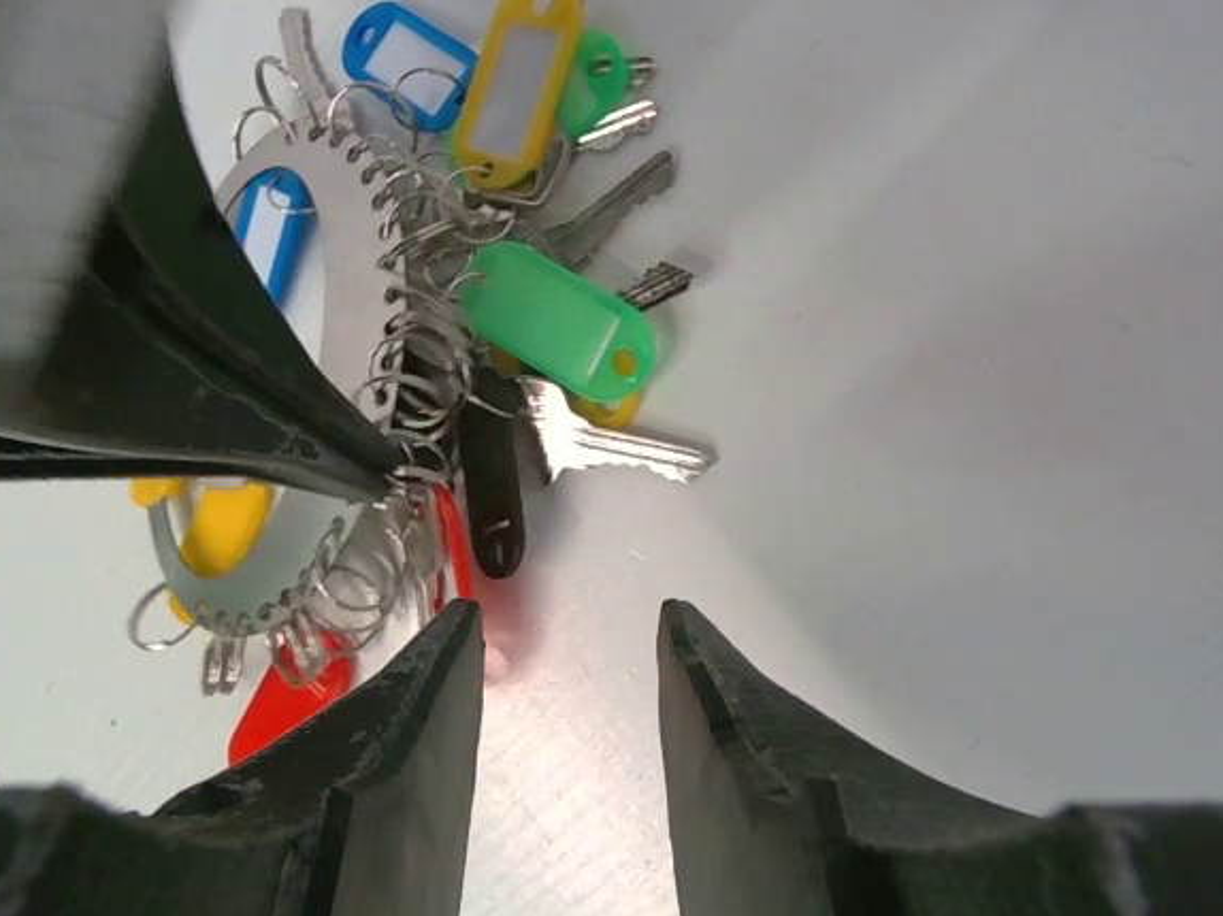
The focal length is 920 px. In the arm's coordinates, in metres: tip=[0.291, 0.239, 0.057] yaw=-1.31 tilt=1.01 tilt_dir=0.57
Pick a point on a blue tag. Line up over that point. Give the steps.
Blue tag: at (399, 43)
Spot straight below the gripper: (676, 602)
Gap right in the image ≈ -0.072 m
Gap up in the image ≈ 0.140 m
Image right, in the arm's axes = (cos(yaw), sin(yaw)) = (cos(-1.31), sin(-1.31)) = (0.258, -0.966)
Image up, in the arm's axes = (-sin(yaw), cos(yaw)) = (0.966, 0.258)
Move = gap right · image right + gap up · image up = -0.072 · (0.258, -0.966) + 0.140 · (0.966, 0.258) = (0.117, 0.106) m
Goal = tip + move = (0.291, 0.239) + (0.117, 0.106) = (0.408, 0.345) m
Length of the move = √(0.117² + 0.106²) = 0.158 m
Already lined up (within 0.02 m)? 0.158 ≥ 0.02, so no
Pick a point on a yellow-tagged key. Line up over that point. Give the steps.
Yellow-tagged key: at (499, 96)
Spot straight below the gripper: (676, 602)
Gap right in the image ≈ -0.038 m
Gap up in the image ≈ 0.116 m
Image right, in the arm's axes = (cos(yaw), sin(yaw)) = (cos(-1.31), sin(-1.31)) = (0.258, -0.966)
Image up, in the arm's axes = (-sin(yaw), cos(yaw)) = (0.966, 0.258)
Move = gap right · image right + gap up · image up = -0.038 · (0.258, -0.966) + 0.116 · (0.966, 0.258) = (0.102, 0.067) m
Goal = tip + move = (0.291, 0.239) + (0.102, 0.067) = (0.393, 0.306) m
Length of the move = √(0.102² + 0.067²) = 0.122 m
Already lined up (within 0.02 m)? 0.122 ≥ 0.02, so no
